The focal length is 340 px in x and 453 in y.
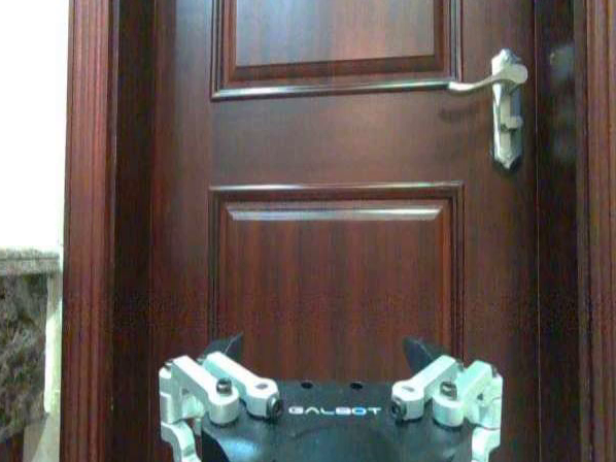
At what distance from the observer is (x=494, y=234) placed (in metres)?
0.556

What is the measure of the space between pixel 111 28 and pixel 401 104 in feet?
1.611

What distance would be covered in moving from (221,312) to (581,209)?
56.8cm

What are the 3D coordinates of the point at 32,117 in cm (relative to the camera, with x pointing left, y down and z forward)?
(45.8, -14.2, 55.3)

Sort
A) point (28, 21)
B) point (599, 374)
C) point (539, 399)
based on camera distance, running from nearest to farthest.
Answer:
point (599, 374), point (539, 399), point (28, 21)

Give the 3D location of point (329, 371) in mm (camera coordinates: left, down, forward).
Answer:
(-37, 185, 585)

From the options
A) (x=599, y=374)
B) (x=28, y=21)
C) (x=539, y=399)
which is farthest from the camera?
(x=28, y=21)

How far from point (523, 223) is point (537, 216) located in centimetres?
2.1

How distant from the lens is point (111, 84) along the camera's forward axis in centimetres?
53.9

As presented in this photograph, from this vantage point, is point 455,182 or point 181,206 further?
point 181,206

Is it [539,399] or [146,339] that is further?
[146,339]

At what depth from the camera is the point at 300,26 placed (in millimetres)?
616

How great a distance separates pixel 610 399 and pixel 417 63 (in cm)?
45.6

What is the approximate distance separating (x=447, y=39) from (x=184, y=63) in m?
0.482

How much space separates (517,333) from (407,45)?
409mm

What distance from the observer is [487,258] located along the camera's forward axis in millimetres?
556

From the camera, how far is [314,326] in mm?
591

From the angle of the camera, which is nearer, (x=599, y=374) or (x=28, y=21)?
(x=599, y=374)

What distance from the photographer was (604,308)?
1.404ft

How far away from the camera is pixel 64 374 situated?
0.510 meters

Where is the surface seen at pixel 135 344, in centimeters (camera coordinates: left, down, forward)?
(30.0, 14.9, 57.9)

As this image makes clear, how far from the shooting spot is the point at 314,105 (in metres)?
0.605

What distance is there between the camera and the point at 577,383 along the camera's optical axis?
1.472 feet
